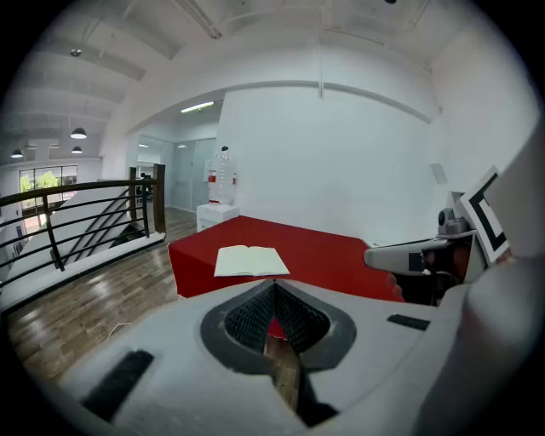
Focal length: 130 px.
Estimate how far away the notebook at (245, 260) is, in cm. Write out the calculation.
True span ≈ 29.3 cm
Edge pixels: (216, 261), (282, 260)
Apparent span = √((282 − 216)² + (261 − 260)²) = 66 px
Depth = focal length × true span ÷ apparent span = 130 × 29.3 ÷ 66 = 57.7 cm
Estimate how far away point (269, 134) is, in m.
1.083
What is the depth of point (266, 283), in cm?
9.8
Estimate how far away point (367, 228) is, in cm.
100.2
